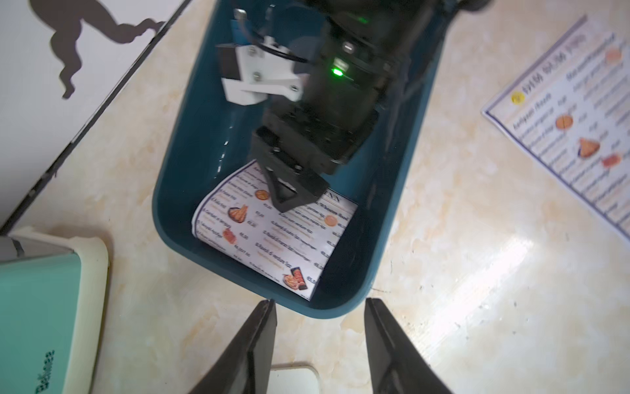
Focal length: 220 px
* **sensor-to-dark teal tub at 178,204 distance:** 25 cm
* **straight-line distance the dark teal tub at 178,204 to the spot at 524,102:** 40 cm
* **depth reading for the spot at 556,71:** 24 cm
* **the spot at 454,315 depth from viewpoint:** 23 cm
* **farther from camera (the spot at 312,342 vs the spot at 107,157):** the spot at 107,157
